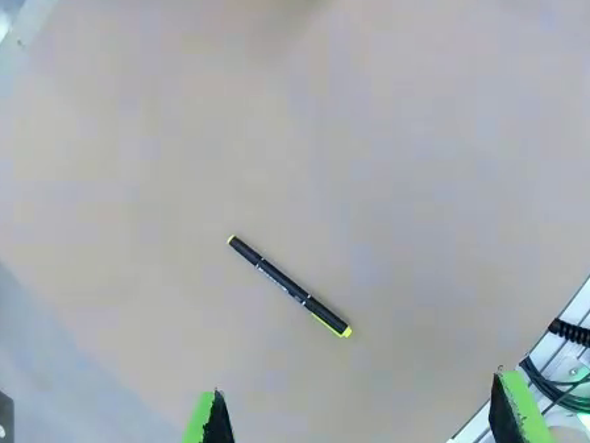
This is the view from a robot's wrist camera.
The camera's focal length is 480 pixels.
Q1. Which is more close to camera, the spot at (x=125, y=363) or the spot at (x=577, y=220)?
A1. the spot at (x=577, y=220)

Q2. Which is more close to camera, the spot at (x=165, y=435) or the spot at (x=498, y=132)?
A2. the spot at (x=498, y=132)

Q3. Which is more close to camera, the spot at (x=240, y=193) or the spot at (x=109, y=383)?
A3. the spot at (x=240, y=193)

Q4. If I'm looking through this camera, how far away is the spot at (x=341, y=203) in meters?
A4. ~0.401 meters

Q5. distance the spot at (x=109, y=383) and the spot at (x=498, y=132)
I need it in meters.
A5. ~1.447 meters

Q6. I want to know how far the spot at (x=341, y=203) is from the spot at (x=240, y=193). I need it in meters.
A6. ~0.090 meters

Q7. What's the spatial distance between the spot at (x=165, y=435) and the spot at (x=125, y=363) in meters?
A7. ~1.121 meters

